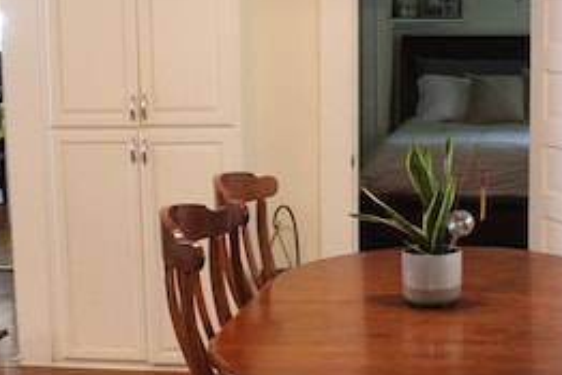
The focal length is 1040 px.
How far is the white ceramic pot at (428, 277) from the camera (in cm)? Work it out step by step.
Endpoints: (401, 277), (463, 277)
Real size: about 14.9 cm
Size in pixels = 463 - 401 = 62 px
Distance = focal length * real size / size in pixels = 1040 * 14.9 / 62 = 249.9 cm
